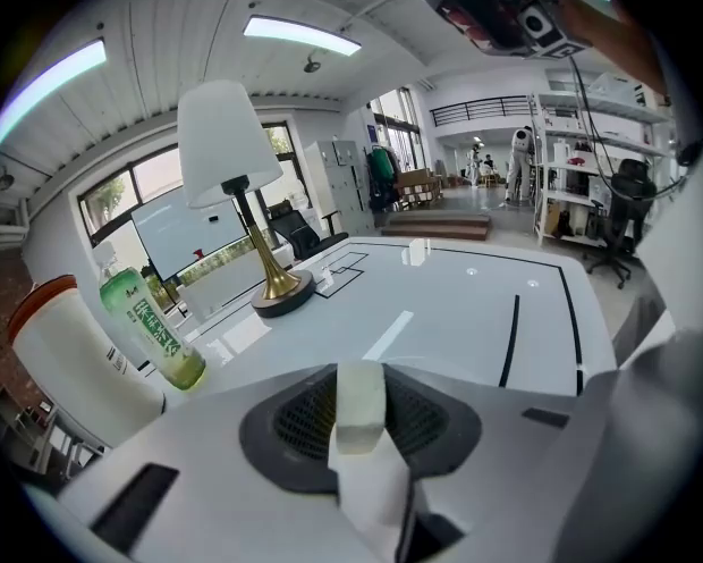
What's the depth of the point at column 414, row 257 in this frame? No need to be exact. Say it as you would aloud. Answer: Three hundred forty-four millimetres.
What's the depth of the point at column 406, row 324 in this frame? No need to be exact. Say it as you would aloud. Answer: One hundred ninety-eight millimetres.
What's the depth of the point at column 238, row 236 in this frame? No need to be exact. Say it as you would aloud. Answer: One thousand nine hundred twenty-two millimetres.
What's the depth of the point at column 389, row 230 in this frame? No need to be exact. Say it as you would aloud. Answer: Three thousand one hundred twenty-three millimetres.
